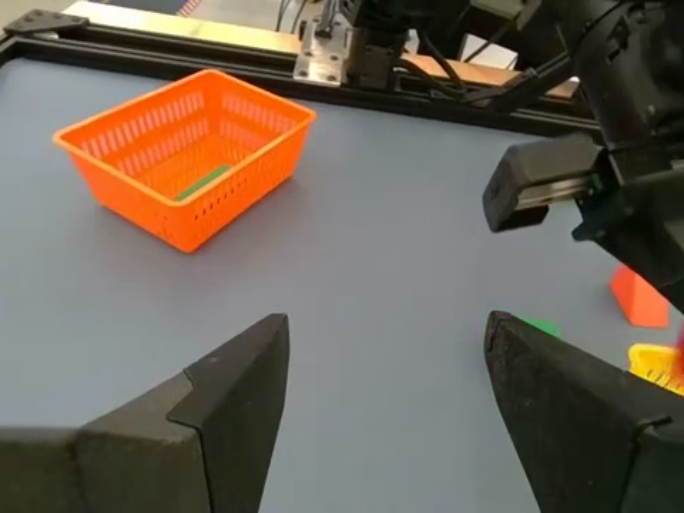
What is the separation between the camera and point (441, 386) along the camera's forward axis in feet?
0.895

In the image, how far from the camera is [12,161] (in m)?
0.360

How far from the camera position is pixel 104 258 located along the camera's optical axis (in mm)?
305

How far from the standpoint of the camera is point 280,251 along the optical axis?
1.088 feet

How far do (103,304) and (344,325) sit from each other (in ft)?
0.487

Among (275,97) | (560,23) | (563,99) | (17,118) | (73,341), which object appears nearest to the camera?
(560,23)

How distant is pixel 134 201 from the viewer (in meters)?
0.296

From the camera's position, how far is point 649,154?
189 millimetres

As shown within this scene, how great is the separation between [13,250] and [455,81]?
0.451 metres

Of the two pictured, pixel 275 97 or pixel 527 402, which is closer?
pixel 527 402

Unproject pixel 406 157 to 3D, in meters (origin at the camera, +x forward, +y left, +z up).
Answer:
(0.441, -0.062, 0.094)

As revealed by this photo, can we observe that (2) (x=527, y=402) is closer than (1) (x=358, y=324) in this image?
Yes

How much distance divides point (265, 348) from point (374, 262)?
0.254 metres

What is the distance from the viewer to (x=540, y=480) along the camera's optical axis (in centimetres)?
8.1

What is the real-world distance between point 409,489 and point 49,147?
37.5cm

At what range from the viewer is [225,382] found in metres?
0.071

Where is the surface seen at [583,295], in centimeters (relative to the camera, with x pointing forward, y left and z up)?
(34.3, -18.1, -2.9)

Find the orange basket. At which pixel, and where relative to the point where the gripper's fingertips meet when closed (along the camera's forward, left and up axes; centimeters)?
(187, 154), offset (28.4, 14.2, 10.7)
